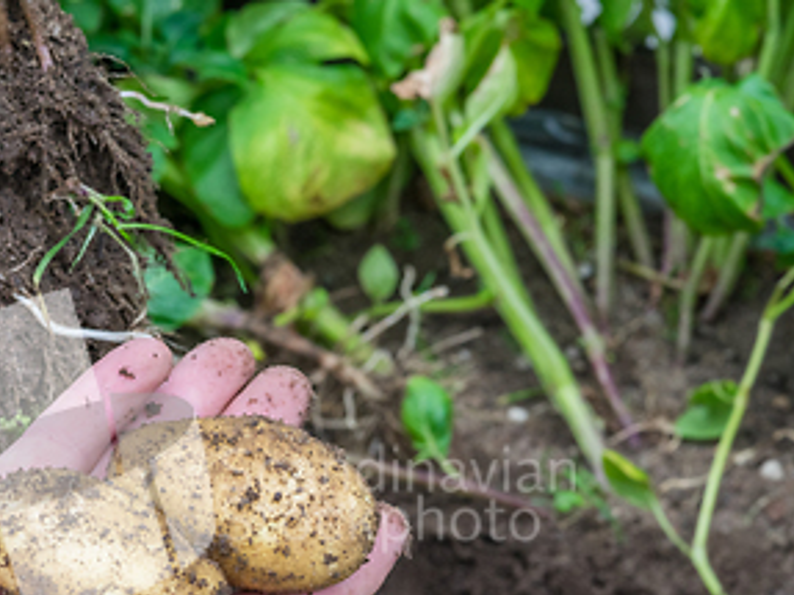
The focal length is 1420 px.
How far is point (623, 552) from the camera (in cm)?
52.0
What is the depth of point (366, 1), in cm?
52.9
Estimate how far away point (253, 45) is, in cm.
56.1
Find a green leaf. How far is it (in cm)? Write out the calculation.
Pixel: (720, 153)
Edge pixels: (684, 220), (756, 76)
Apparent span = √((756 − 684)² + (220 − 76)²) = 161 px
Real span ≈ 5.4 cm
Distance from the camera = focal length × real span / apparent span = 1420 × 5.4 / 161 = 47.6 cm
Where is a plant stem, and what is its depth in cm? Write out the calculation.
Pixel: (510, 294)
Edge pixels: (416, 128), (604, 480)
Apparent span = √((604 − 416)² + (480 − 128)²) = 399 px
Real span ≈ 15.5 cm
Distance from the camera = focal length × real span / apparent span = 1420 × 15.5 / 399 = 55.2 cm
